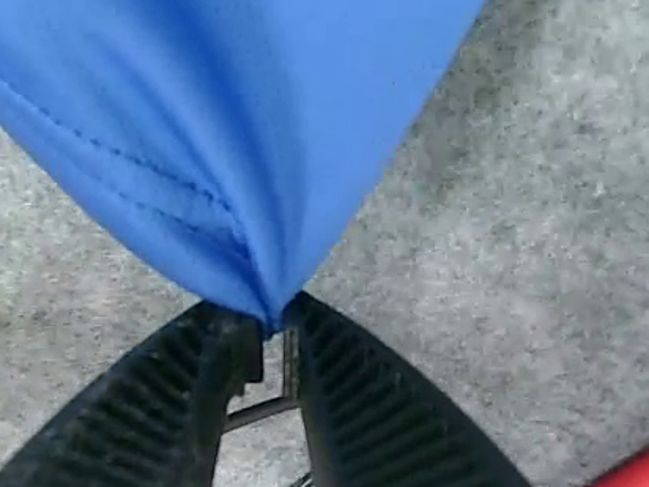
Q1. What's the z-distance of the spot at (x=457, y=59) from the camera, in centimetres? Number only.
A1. 13.8

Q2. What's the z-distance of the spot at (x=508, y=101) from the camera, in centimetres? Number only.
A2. 14.5

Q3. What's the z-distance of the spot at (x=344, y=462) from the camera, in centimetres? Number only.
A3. 9.5

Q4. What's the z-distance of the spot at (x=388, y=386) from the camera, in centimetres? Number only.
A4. 10.7

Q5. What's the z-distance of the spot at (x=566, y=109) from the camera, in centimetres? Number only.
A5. 14.5

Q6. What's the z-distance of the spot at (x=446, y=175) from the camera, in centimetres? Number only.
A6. 15.4

